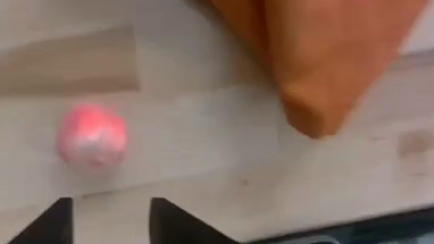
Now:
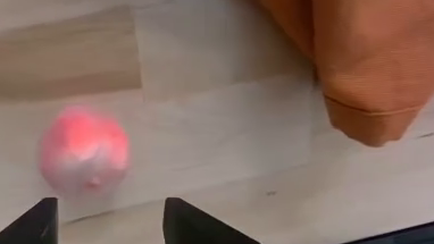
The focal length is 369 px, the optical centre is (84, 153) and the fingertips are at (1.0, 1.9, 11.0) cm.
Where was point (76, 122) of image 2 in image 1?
[87, 115]
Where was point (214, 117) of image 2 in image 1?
[197, 116]
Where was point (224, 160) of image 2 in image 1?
[206, 151]
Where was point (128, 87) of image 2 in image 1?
[129, 89]
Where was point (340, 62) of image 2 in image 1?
[288, 73]
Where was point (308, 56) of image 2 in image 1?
[270, 68]
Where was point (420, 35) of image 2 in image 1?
[348, 54]
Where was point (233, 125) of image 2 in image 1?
[212, 123]
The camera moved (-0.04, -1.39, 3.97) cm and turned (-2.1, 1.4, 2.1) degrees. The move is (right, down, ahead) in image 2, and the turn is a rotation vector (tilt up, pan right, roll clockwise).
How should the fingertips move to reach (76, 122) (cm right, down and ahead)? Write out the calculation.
Match in image 1: (87, 115)
Lens distortion: small
Without the rotation = (87, 115) rotated by (2.1, -1.4, -2.1) degrees = (76, 101)
Disparity in y = 101 - 122 = -21 px
Pixels from centre = 101 - 153 = -52 px
Depth = (focal length × move down - pixels from centre × move ahead) / disparity = (369 × (-1.39) - (-52) × 3.97) / (-21) = (-512.91 - (-206.44)) / (-21) = -306.47 / (-21) = 14.6 cm
Right of the camera = (x - centre x) × depth / focal length = (76 - 84) × 14.6 / 369 = -0.3 cm
Down from the camera = (y - centre y) × depth / focal length = (122 - 153) × 14.6 / 369 = -1.2 cm
From the fingertips = (right, down, depth) - fingertips = (-0.3, -1.2, 14.6) - (1.0, 1.9, 11.0) = (-1.3, -3.1, 3.6) cm
If I closed now, would that point be between the fingertips? no
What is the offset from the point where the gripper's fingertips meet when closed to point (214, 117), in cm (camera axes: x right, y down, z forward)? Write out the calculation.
Match in image 1: (197, 116)
Lens distortion: small
Without the rotation = (197, 116) rotated by (2.1, -1.4, -2.1) degrees = (186, 99)
Disparity in x = 186 - 214 = -28 px
Pixels from centre = 186 - 84 = 102 px
Depth = (focal length × move right - pixels from centre × move ahead) / disparity = (369 × (-0.04) - 102 × 3.97) / (-28) = (-14.76 - 404.94) / (-28) = -419.7 / (-28) = 15.0 cm
Right of the camera = (x - centre x) × depth / focal length = (214 - 84) × 15.0 / 369 = 5.3 cm
Down from the camera = (y - centre y) × depth / focal length = (117 - 153) × 15.0 / 369 = -1.5 cm
From the fingertips = (right, down, depth) - fingertips = (5.3, -1.5, 15.0) - (1.0, 1.9, 11.0) = (4.3, -3.4, 4.0) cm
If I closed now, would that point be between the fingertips? no
